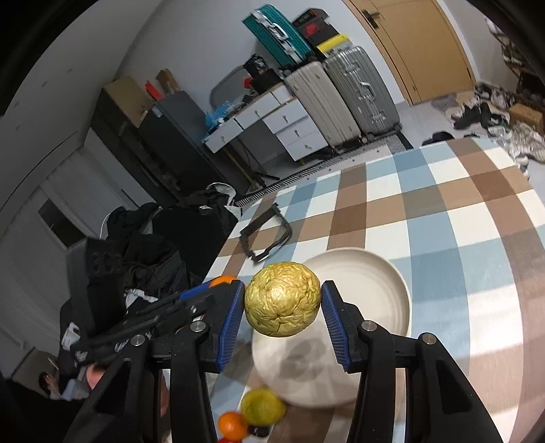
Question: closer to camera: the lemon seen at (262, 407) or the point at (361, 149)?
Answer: the lemon seen at (262, 407)

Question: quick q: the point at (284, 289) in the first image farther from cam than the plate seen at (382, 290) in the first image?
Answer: no

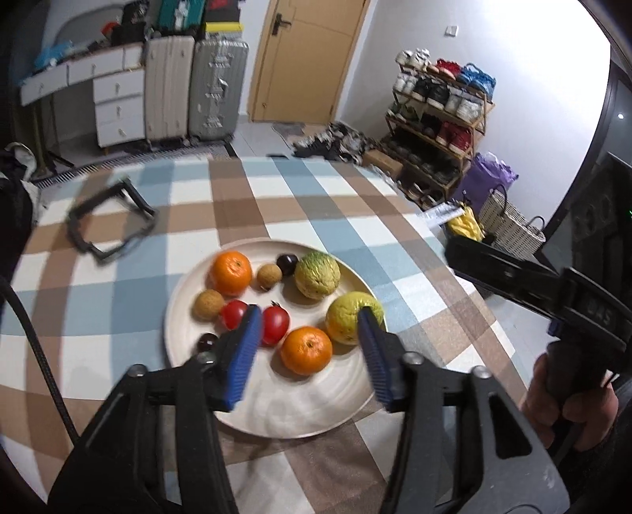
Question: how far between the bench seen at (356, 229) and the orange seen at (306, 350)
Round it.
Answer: about 10 inches

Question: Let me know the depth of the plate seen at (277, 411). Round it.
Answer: about 7 inches

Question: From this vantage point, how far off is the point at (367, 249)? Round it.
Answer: about 15 inches

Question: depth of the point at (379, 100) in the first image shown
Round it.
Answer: about 58 inches

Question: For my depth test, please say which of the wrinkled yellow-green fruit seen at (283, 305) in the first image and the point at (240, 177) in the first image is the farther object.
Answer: the point at (240, 177) in the first image

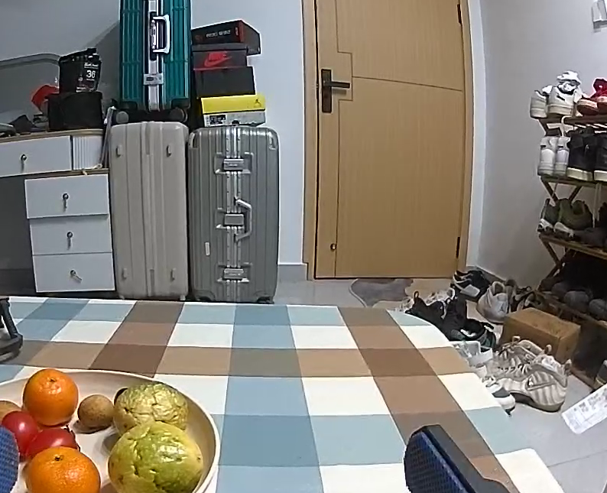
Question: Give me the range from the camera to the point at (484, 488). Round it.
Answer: about 3 inches

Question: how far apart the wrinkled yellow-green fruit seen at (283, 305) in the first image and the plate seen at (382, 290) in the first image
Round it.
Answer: about 7 inches

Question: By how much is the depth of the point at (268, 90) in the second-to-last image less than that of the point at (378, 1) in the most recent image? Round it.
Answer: 15 inches

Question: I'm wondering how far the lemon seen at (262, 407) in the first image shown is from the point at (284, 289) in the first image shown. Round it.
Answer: about 6 inches

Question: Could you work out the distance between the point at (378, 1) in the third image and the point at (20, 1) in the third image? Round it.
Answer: about 86 inches

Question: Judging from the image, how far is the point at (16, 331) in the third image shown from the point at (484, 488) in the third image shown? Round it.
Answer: about 20 inches

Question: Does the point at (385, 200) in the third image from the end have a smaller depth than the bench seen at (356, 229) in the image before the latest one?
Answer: yes

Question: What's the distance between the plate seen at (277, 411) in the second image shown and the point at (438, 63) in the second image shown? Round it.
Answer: about 88 inches

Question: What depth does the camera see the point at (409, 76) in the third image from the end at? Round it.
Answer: about 62 inches

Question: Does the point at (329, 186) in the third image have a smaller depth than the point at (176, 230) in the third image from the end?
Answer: no

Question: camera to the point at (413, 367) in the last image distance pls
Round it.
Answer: about 18 inches

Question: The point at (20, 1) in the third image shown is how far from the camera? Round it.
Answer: about 84 inches

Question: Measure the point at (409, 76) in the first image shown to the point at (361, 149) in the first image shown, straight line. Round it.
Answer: about 53 inches

